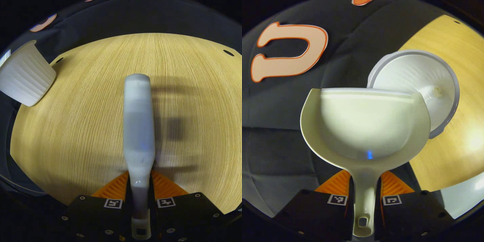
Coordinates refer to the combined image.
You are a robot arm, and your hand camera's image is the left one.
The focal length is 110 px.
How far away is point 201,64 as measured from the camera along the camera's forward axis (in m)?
0.18

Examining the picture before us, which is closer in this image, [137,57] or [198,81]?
[198,81]

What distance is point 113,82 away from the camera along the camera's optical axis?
215 millimetres

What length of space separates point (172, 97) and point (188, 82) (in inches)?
2.37

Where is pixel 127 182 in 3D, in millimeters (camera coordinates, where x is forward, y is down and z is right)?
(107, 81, 4)

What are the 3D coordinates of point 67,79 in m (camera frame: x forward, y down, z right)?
(0.274, -0.139, -0.166)

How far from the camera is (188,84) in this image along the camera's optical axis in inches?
6.69

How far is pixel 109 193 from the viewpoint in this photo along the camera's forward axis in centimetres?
8.5

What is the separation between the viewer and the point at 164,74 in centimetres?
19.2

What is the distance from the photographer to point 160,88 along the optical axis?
0.18 meters

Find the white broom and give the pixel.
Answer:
(139, 124)

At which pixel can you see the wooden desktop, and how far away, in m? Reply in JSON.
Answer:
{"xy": [216, 134], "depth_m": 0.125}

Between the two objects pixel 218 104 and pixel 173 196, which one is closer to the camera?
pixel 173 196

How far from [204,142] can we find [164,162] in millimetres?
74

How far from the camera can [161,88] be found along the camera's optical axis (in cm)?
18.1

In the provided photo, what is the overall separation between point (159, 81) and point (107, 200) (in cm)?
22.4

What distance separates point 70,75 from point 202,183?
429 millimetres

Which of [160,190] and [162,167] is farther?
[162,167]

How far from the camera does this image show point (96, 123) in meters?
0.19
